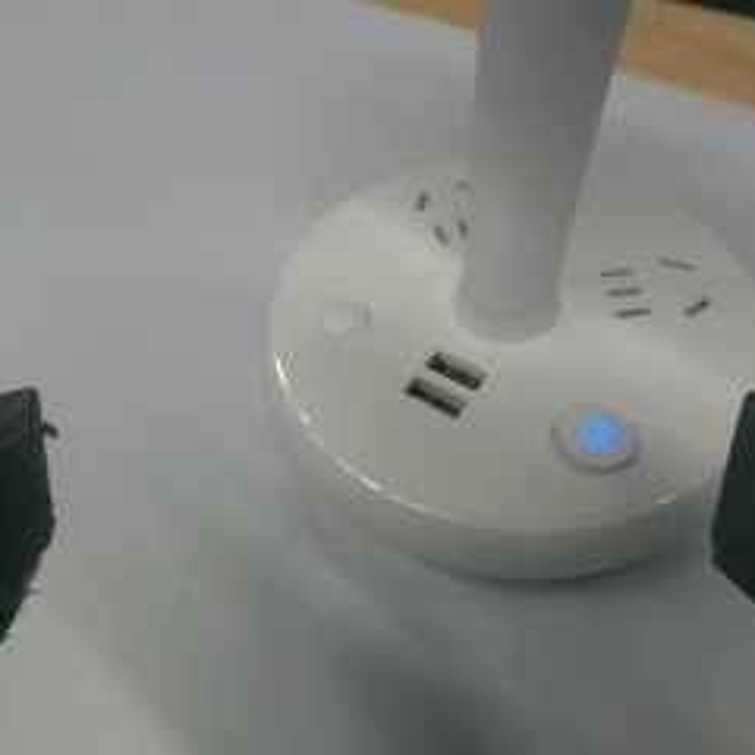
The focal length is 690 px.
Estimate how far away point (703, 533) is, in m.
0.15
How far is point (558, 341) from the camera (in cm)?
15.3
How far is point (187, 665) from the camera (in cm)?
15.2
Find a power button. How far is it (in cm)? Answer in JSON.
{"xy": [596, 432], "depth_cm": 13.9}
